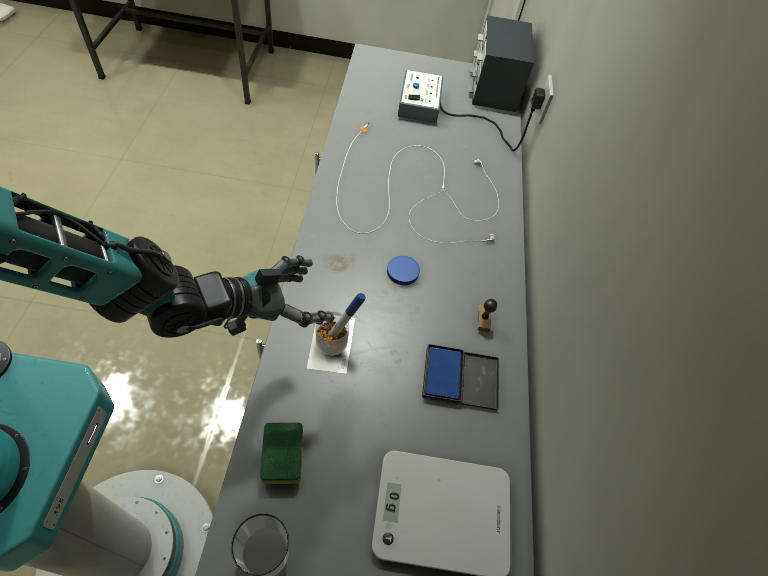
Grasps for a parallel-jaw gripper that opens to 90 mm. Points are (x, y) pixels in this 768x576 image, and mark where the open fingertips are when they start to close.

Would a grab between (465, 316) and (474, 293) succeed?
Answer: No

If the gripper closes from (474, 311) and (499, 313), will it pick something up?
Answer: Yes

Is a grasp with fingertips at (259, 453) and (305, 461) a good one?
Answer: Yes

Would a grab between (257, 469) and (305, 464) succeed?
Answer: Yes

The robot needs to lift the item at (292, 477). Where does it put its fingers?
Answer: [[257, 455], [308, 454]]

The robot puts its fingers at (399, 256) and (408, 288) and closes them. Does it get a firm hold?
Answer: Yes

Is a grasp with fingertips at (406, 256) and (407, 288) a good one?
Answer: Yes

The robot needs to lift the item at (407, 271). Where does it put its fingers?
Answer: [[383, 267], [423, 276]]

